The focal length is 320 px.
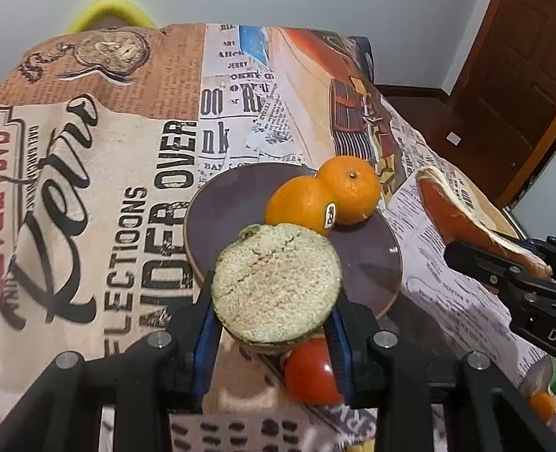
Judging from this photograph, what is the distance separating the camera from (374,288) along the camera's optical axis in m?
0.26

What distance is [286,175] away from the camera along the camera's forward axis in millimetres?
328

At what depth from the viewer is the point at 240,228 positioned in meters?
0.28

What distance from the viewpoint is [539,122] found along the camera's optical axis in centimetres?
131.1

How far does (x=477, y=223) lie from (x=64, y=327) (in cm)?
28.6

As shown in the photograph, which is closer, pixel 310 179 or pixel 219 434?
pixel 219 434

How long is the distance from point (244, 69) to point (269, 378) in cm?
42.1

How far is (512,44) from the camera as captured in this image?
1.29 meters

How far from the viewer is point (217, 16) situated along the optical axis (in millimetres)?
1065

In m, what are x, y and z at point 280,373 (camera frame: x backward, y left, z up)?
(-0.209, -0.002, -0.105)

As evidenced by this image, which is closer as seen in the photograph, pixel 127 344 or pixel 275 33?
pixel 127 344

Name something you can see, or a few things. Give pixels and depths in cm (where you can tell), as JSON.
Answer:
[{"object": "yellow-green cane-like stick", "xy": [276, 291], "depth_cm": 9.7}, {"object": "brown door", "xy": [547, 9]}, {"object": "printed tablecloth", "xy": [66, 185], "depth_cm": 25.6}, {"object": "red tomato", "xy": [309, 371], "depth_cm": 18.2}, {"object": "dark purple plate", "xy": [221, 216], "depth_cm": 27.4}]

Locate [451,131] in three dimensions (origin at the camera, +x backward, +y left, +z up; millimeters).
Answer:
(-1716, -1097, 572)

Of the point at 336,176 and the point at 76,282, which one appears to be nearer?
the point at 76,282

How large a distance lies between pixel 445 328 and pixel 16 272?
0.37 meters

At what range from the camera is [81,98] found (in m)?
0.31

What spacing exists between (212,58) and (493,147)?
6.407 ft

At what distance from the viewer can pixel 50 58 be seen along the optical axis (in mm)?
329
